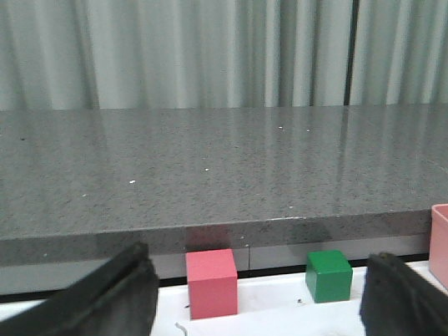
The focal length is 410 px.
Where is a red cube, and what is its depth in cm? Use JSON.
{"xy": [212, 272], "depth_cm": 49.2}
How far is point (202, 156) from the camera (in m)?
0.749
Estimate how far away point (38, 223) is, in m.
0.517
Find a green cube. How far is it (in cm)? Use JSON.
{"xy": [329, 271], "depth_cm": 52.1}
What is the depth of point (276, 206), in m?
0.581
